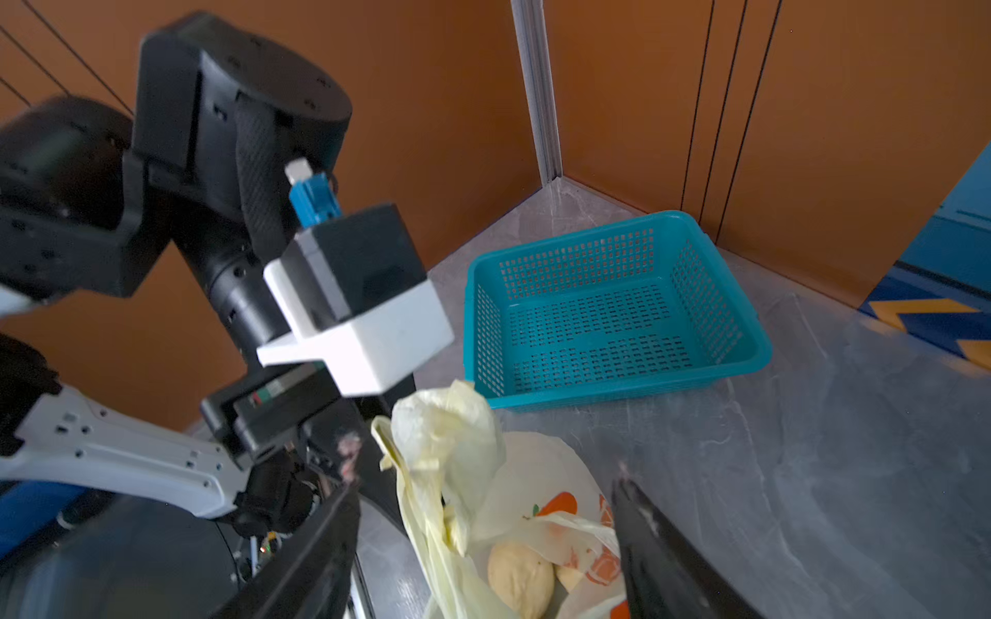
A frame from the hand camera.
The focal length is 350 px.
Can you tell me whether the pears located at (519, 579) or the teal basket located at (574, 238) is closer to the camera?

The pears

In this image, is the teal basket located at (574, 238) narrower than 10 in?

No

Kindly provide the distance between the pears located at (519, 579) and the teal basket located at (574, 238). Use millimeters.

Roughly 432 mm

